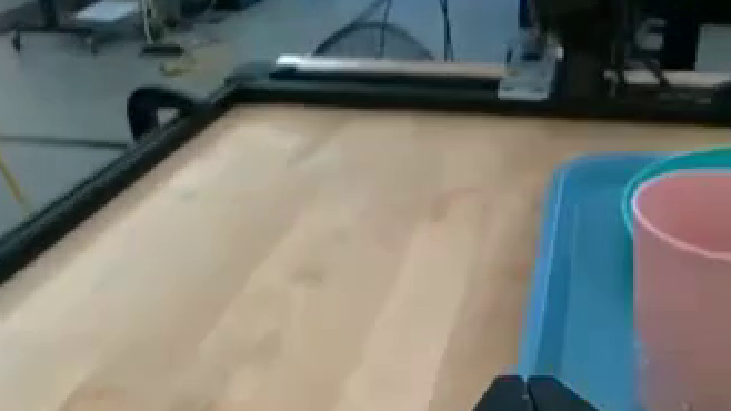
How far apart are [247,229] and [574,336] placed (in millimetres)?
257

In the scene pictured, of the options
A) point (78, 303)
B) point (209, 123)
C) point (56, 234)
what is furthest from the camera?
point (209, 123)

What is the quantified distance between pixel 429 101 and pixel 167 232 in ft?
1.02

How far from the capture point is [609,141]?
2.135 ft

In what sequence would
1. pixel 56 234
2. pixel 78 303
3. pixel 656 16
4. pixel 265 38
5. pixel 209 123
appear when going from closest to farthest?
pixel 78 303 < pixel 56 234 < pixel 209 123 < pixel 656 16 < pixel 265 38

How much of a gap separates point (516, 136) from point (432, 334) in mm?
314

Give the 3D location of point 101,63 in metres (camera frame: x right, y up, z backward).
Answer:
(-1.294, 0.692, -3.825)

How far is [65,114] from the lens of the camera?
3.18 meters

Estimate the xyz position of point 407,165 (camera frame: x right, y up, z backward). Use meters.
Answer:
(0.038, 0.034, -0.631)

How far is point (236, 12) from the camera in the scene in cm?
464.2

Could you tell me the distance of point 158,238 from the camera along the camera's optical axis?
0.54m

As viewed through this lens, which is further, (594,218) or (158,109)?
(158,109)

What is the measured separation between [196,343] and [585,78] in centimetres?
45.8

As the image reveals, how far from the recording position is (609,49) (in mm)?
671

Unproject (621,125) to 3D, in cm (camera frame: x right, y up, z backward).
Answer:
(24.7, 7.7, -68.1)

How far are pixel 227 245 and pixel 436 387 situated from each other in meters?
0.21

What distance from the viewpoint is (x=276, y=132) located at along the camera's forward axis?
718mm

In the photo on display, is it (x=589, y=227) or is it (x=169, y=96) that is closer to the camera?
(x=589, y=227)

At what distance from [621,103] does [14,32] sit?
4.23 m

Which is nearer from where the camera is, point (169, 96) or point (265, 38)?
point (169, 96)

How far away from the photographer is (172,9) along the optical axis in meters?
4.33

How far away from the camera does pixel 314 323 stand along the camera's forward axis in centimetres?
43.3

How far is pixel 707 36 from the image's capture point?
0.98 meters
